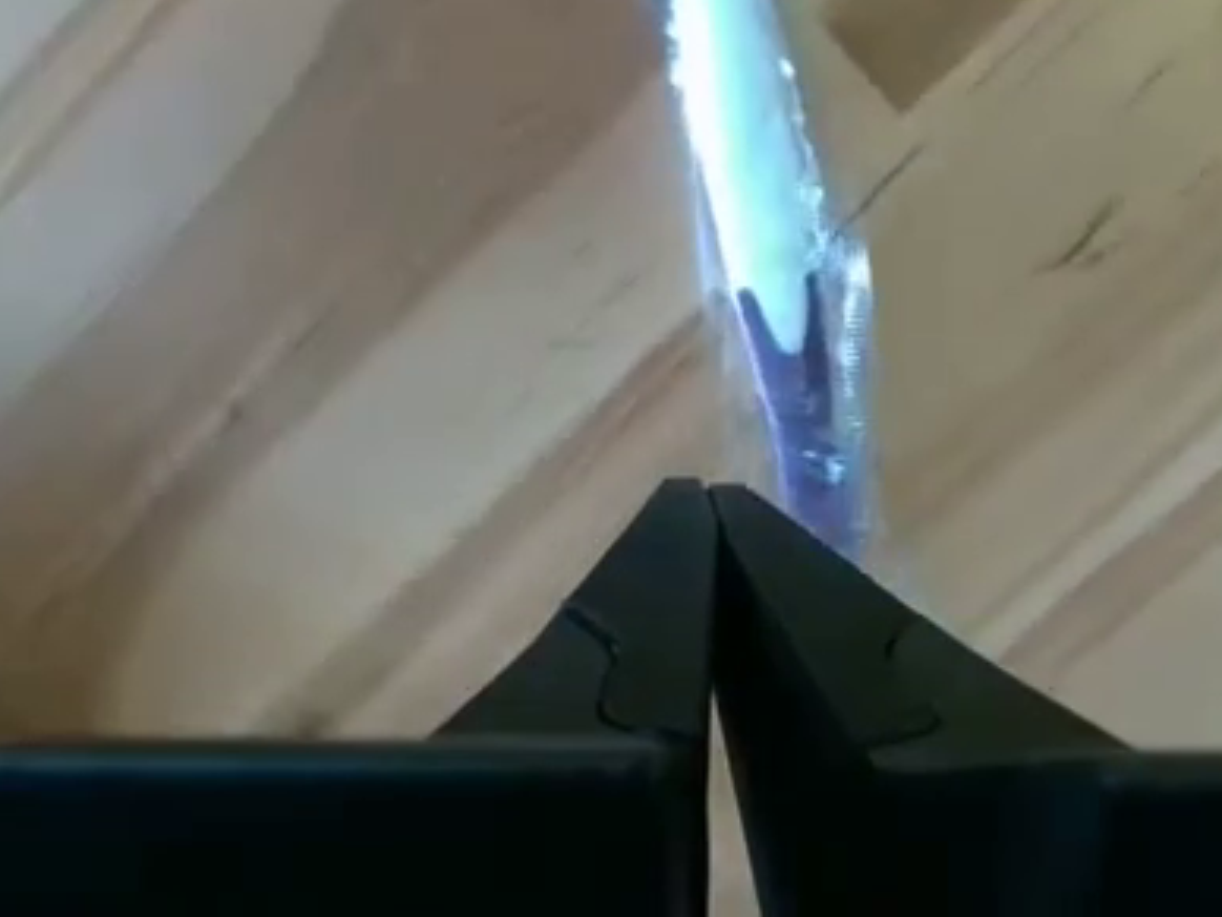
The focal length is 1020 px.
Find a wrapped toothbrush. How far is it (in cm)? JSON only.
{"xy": [760, 256], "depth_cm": 16.2}
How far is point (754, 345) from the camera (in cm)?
16.6
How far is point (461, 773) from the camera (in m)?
0.034
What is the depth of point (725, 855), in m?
0.190
